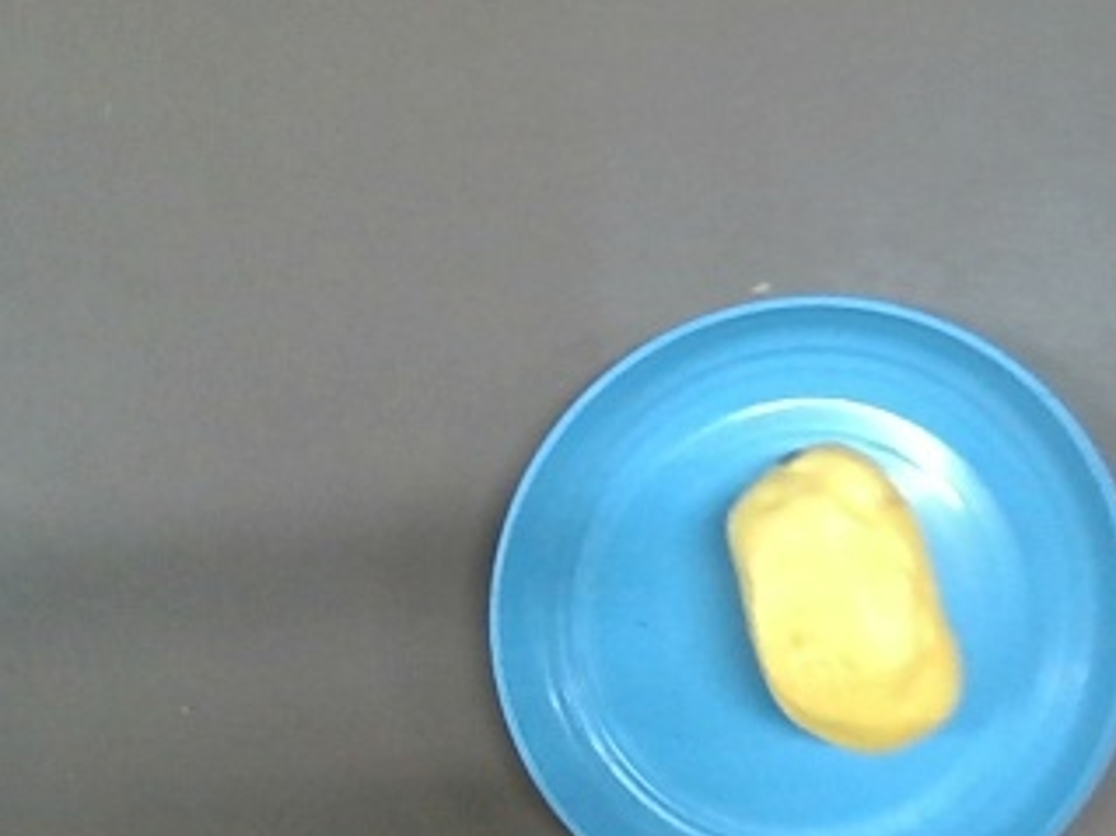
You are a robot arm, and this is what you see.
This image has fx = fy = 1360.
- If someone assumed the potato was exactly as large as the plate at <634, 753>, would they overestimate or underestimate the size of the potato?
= overestimate
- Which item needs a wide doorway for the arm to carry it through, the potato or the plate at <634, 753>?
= the plate
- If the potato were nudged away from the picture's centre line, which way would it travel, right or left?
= right
